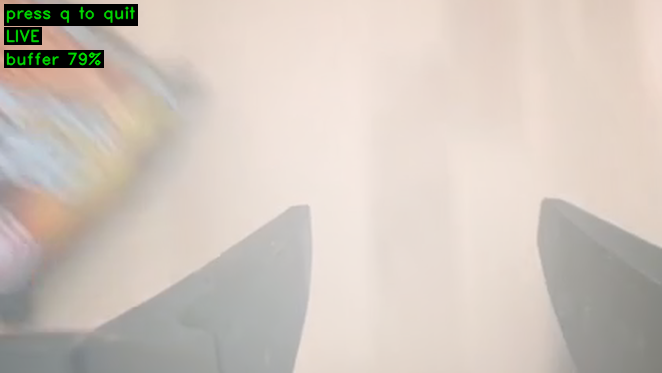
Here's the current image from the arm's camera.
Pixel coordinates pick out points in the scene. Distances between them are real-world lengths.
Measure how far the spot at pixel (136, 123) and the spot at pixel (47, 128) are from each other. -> Roughly 29 millimetres
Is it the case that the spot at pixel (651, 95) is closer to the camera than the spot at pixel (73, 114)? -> No
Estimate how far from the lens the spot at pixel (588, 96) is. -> Roughly 280 millimetres
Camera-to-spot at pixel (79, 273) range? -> Roughly 212 millimetres
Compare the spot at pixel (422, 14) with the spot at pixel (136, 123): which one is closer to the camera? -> The spot at pixel (136, 123)
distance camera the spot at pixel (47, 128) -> Roughly 188 millimetres
